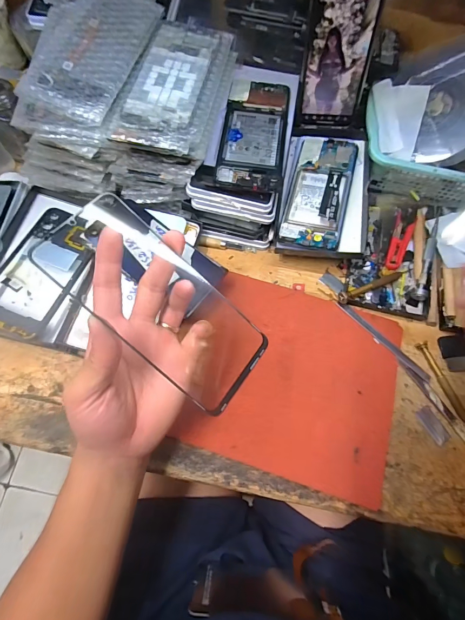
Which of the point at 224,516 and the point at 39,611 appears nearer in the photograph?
the point at 39,611

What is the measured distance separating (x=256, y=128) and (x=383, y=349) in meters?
0.291

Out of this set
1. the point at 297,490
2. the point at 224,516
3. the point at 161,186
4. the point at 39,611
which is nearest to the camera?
the point at 39,611

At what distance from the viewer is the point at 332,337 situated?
38.4cm

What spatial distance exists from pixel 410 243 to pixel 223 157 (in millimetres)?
258

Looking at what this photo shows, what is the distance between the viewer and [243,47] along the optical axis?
418 millimetres

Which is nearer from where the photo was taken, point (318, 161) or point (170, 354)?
point (170, 354)

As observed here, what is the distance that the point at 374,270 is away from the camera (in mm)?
419

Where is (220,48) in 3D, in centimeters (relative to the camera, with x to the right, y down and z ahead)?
(-1.3, -29.0, 37.5)

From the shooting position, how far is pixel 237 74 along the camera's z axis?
0.419m

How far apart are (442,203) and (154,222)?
1.187ft

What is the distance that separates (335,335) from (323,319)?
2.2cm

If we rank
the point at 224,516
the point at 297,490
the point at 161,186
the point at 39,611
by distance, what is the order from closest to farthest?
1. the point at 39,611
2. the point at 297,490
3. the point at 161,186
4. the point at 224,516

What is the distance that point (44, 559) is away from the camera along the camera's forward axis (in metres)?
0.272

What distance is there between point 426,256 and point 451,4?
293 mm

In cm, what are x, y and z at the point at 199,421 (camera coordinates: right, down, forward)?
(-3.4, 11.5, 35.0)

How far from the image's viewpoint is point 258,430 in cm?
35.1

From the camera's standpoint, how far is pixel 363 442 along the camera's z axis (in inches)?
13.63

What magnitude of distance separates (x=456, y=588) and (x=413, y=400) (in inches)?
22.58

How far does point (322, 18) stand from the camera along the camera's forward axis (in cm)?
36.0

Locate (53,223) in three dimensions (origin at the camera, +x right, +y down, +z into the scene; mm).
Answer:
(-213, -103, 403)

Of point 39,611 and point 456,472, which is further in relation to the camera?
point 456,472

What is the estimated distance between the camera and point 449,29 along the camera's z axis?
40.8 centimetres
